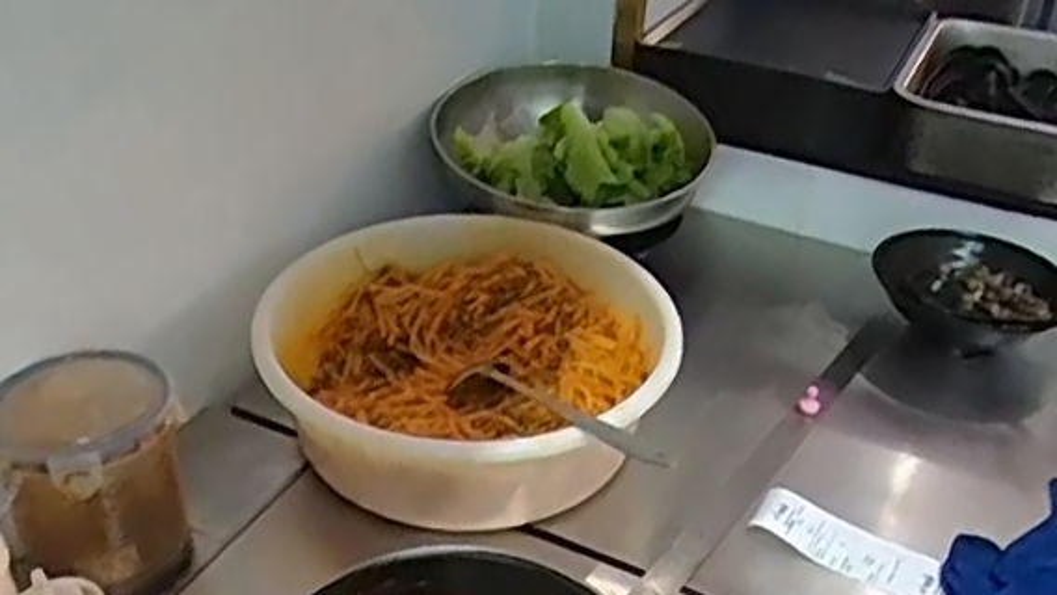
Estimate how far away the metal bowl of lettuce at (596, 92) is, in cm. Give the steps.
Endpoints: (431, 110), (703, 175)
Actual size ≈ 29.7 cm
Size in pixels = √((703 - 431)² + (175 - 110)²) = 280 px
Focal length ≈ 1030 px
Distance from the camera = focal length × actual size / size in pixels = 1030 × 29.7 / 280 = 109.3 cm
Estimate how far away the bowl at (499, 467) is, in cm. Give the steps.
Endpoints: (252, 362), (681, 362)
Actual size ≈ 36.8 cm
Size in pixels = 681 - 252 = 429 px
Distance from the camera = focal length × actual size / size in pixels = 1030 × 36.8 / 429 = 88.4 cm
